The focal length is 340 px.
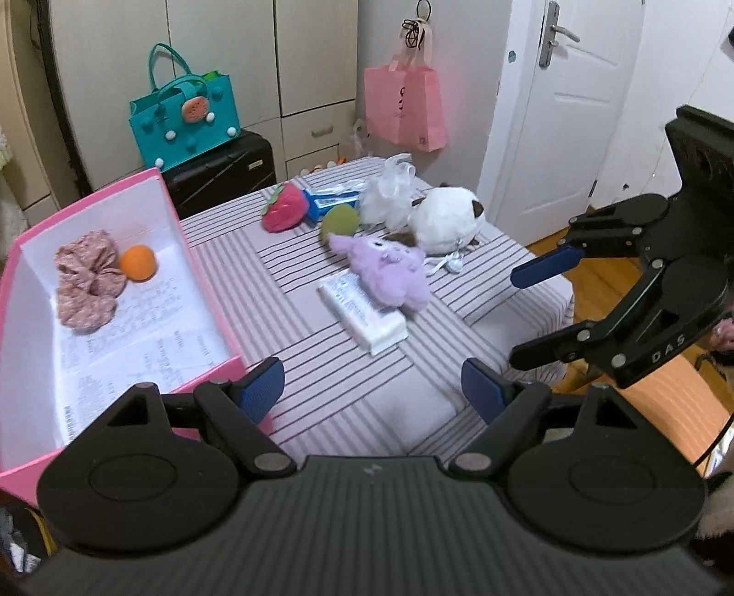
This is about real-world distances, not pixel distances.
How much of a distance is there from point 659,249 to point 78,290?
47.9 cm

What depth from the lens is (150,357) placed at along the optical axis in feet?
0.884

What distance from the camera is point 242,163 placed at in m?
0.892

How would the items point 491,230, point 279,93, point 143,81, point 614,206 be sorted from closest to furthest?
point 614,206, point 491,230, point 143,81, point 279,93

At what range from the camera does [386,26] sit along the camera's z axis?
3.175 ft

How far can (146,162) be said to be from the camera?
725mm

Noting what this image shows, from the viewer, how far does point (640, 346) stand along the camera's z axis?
0.396 ft

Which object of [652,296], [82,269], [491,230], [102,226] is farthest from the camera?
[491,230]

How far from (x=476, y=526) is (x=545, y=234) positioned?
65.58 inches

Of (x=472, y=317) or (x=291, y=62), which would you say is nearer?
(x=472, y=317)

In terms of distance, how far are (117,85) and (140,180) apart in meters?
0.728

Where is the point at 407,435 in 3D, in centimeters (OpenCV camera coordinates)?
(2.8, 11.6, 24.4)

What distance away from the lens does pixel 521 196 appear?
1.161 metres

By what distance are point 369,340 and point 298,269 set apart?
12.9cm

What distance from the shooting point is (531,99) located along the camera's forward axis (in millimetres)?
843

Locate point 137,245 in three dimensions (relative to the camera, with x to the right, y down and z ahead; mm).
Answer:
(-281, -45, 343)

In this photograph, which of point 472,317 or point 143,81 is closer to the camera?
point 472,317

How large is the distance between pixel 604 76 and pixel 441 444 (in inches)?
57.61

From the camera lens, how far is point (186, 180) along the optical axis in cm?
79.9

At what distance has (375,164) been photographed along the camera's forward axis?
1.807 feet

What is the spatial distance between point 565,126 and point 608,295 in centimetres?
75.8

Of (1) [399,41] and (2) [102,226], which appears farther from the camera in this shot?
(1) [399,41]

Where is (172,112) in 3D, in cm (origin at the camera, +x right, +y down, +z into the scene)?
(-50.9, -43.9, 69.6)
